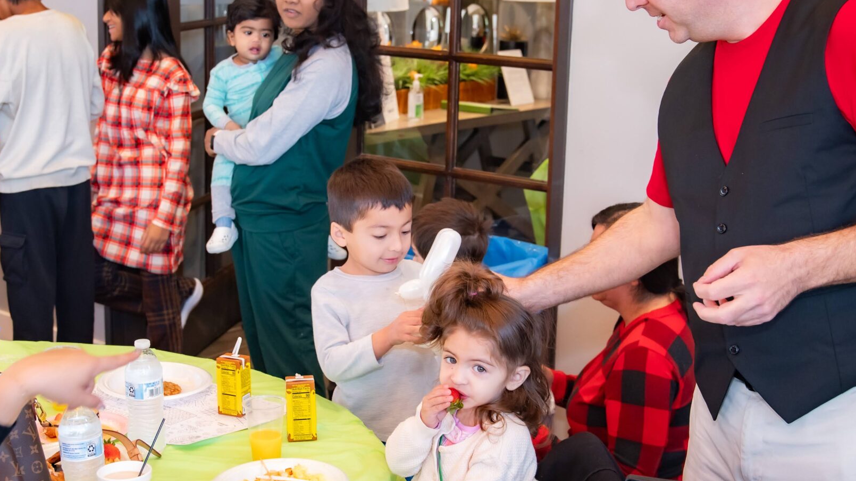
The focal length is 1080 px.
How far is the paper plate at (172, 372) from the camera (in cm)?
233.0
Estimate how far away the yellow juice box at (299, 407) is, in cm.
206.2
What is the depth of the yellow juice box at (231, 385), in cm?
215.8
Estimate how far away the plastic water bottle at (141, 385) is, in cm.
202.1
